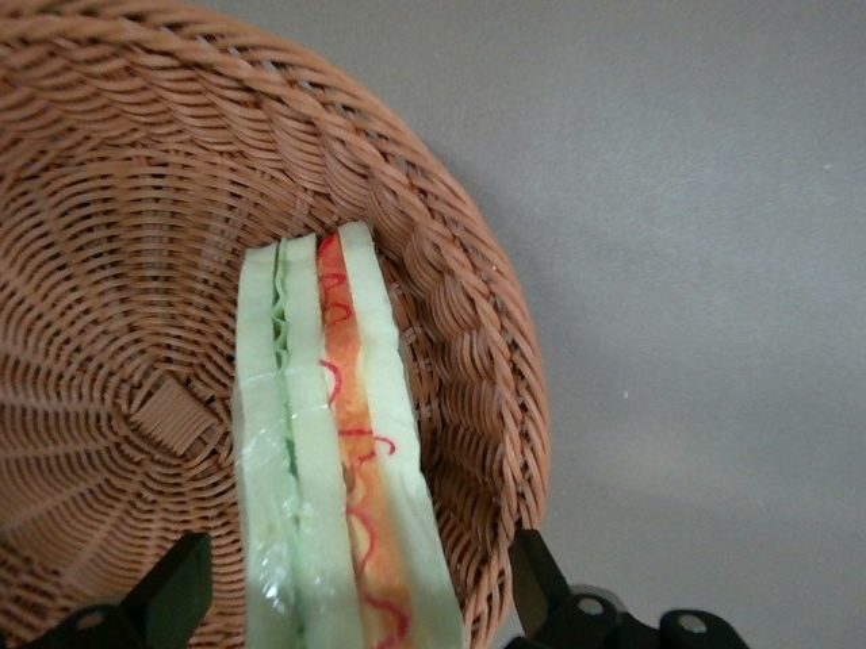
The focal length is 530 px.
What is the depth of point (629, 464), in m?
0.23
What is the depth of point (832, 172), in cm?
20.7
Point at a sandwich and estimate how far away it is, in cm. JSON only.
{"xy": [332, 445], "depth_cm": 13.9}
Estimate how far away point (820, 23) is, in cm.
19.7
